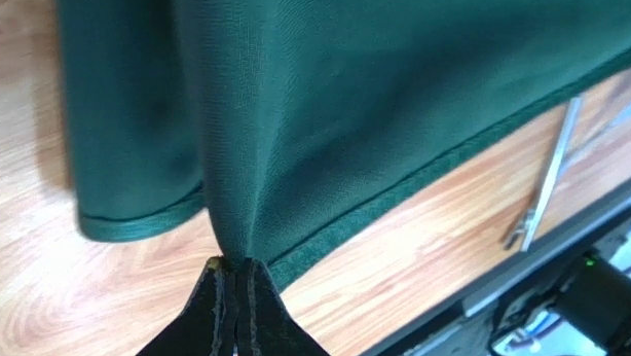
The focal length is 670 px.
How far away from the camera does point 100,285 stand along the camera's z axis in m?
0.213

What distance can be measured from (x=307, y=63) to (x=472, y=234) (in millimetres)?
262

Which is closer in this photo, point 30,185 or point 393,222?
point 30,185

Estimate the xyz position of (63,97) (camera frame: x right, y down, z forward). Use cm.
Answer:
(-6.3, -2.0, 16.1)

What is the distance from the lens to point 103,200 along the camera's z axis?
18.6cm

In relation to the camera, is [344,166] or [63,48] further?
[344,166]

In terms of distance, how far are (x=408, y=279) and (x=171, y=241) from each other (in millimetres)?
199

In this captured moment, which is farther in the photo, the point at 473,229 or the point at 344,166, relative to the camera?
the point at 473,229

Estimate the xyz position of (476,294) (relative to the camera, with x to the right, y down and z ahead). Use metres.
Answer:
(0.115, 0.085, 0.499)

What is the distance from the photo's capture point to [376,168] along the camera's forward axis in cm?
19.6

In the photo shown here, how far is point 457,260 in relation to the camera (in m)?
0.431

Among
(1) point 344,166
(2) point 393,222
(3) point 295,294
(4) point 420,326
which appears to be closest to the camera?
(1) point 344,166

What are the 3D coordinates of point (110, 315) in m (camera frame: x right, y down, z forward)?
(-0.072, 0.048, 0.226)

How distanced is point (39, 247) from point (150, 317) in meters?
0.068

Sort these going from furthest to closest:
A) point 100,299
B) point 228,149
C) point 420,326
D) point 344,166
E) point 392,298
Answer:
point 420,326 > point 392,298 > point 100,299 > point 344,166 > point 228,149

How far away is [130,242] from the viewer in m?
0.211

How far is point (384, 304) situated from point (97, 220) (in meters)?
0.237

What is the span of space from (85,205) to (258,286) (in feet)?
0.276

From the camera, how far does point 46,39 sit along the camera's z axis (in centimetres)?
15.0

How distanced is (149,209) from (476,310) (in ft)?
1.228

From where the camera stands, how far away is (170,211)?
20.3cm

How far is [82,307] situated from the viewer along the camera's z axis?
8.41 inches

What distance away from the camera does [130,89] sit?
0.168 metres
